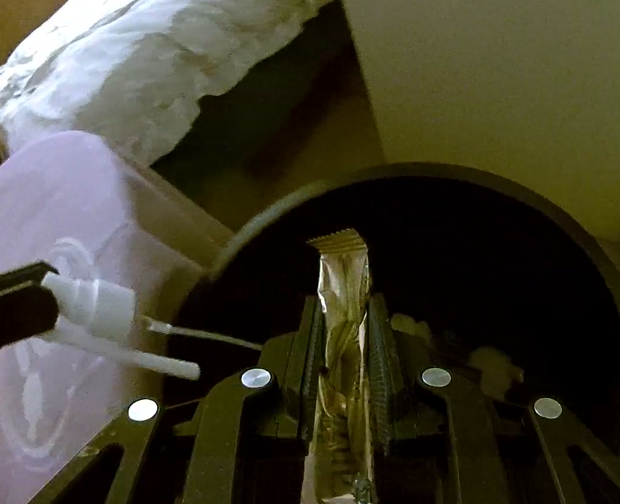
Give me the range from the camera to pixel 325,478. 0.083m
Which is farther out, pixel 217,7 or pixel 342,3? Pixel 342,3
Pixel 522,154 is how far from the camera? 0.538m
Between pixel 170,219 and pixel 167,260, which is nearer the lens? Pixel 167,260
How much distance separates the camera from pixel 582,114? 0.394m
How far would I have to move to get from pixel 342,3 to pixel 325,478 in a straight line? 1.014m
